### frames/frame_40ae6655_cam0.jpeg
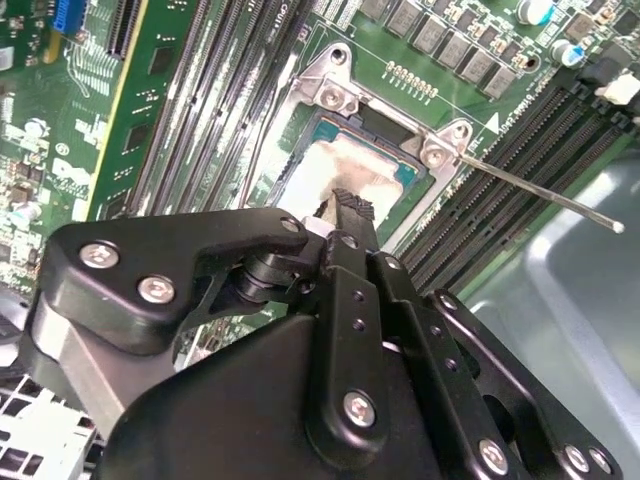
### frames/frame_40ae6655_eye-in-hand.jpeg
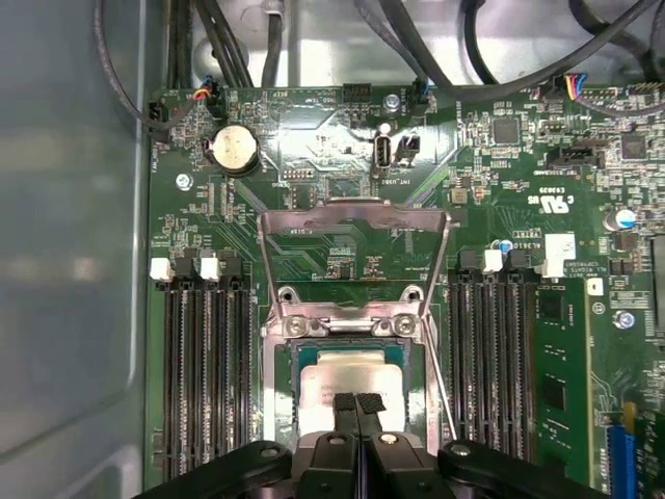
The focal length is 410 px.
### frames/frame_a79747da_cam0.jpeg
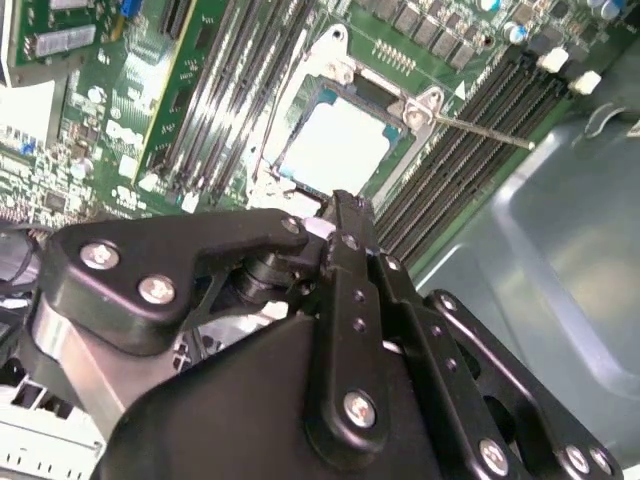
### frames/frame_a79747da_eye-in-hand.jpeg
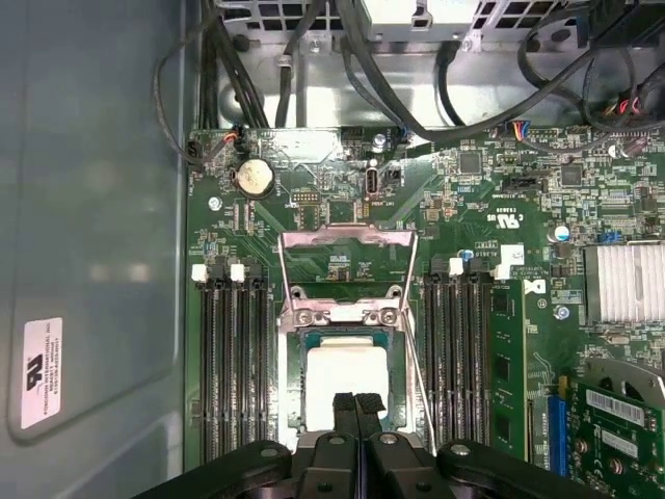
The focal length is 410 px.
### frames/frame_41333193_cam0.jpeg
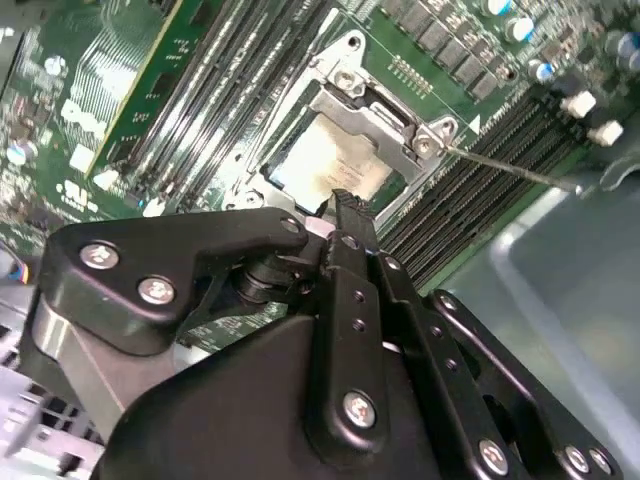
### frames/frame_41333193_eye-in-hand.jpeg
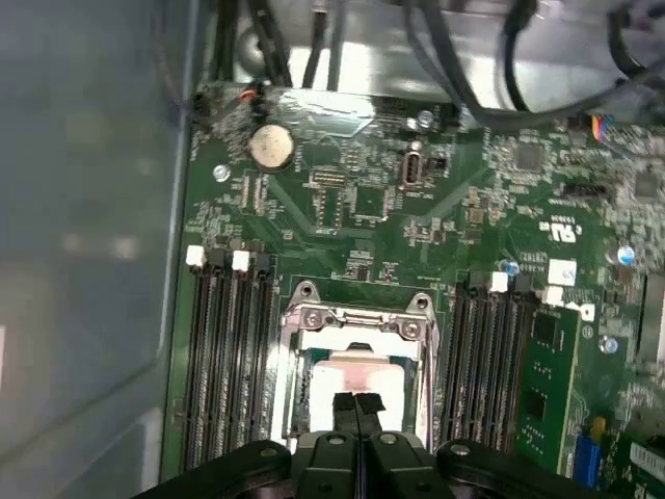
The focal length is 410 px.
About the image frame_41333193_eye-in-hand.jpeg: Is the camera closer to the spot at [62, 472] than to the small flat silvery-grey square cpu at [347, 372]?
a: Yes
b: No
a
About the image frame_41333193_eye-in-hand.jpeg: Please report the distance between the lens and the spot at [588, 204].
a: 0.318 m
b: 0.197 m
b
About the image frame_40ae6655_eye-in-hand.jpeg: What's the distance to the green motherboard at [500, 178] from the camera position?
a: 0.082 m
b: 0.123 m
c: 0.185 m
c
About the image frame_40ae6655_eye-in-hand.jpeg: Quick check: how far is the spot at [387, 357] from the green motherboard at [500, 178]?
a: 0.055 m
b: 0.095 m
b
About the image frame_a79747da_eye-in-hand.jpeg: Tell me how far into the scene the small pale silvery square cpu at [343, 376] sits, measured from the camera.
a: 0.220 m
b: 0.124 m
a
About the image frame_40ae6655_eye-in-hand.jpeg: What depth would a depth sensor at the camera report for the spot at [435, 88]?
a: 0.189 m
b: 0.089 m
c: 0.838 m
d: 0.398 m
a
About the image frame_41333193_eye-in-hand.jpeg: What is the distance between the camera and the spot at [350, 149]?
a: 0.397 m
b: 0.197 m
b
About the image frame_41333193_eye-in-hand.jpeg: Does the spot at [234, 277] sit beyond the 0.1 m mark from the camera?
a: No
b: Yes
b
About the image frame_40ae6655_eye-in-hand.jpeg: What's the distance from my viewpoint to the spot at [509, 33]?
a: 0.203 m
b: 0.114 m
a
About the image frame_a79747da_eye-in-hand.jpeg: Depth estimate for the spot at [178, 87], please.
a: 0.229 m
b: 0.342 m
a
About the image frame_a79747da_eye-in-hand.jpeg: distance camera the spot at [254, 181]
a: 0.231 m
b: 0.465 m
a
